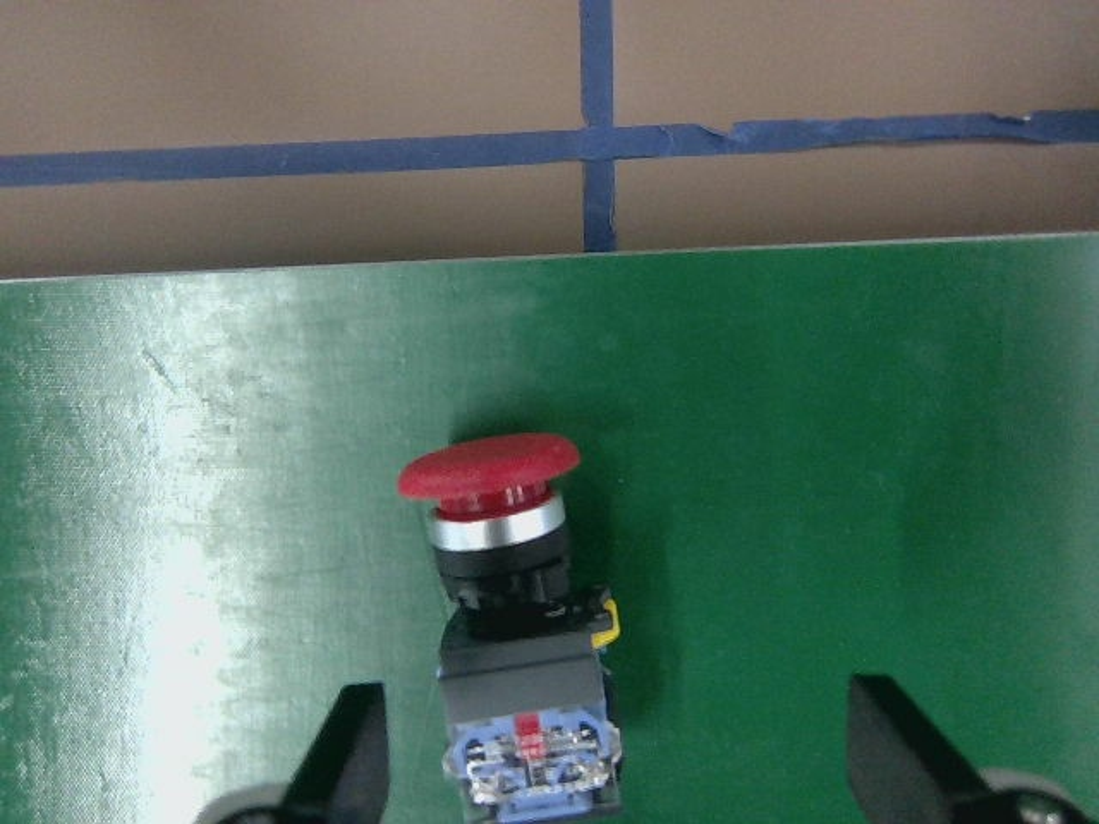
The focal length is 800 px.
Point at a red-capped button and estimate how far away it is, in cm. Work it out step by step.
Position in the image: (490, 476)
Opposite edges: (399, 492), (577, 463)
Size in pixels = √((577 − 399)² + (492 − 463)²) = 180 px
Physical size ≈ 3.9 cm
Distance from the camera = focal length × physical size / size in pixels = 800 × 3.9 / 180 = 17.3 cm
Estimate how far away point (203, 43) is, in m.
0.252
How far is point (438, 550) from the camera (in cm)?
17.3
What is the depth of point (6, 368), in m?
0.193
